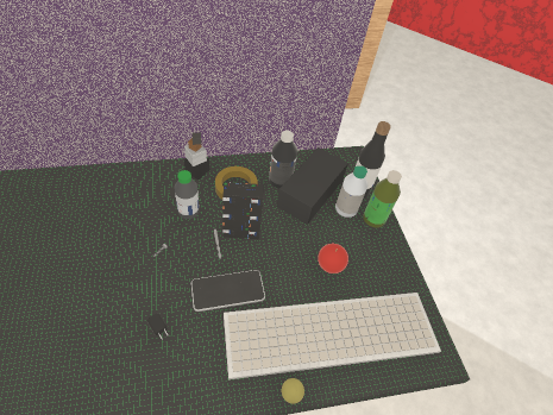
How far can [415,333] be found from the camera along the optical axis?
85.8 cm

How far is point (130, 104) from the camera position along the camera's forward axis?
1.186 meters

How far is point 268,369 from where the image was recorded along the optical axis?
2.582 feet

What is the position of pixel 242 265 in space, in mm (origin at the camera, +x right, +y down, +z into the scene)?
(-80, 133, 932)

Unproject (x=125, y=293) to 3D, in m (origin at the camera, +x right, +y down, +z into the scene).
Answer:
(-0.324, 0.183, 0.864)

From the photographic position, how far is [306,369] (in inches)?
31.57

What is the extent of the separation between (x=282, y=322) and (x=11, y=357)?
0.524m

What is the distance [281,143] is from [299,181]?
4.14 inches

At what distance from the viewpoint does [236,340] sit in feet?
2.659

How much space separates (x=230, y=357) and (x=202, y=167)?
0.489m

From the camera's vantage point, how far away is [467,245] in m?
2.111

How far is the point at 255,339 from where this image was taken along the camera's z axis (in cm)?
81.9

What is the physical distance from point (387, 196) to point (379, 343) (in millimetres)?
321

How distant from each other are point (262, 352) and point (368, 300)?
0.853 feet

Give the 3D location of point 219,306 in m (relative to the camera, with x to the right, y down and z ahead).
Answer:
(-0.121, 0.208, 0.860)

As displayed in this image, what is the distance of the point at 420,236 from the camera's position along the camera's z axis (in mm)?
2118

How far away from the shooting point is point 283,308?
86.5 centimetres

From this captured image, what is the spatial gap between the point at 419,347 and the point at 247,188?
48.1 cm
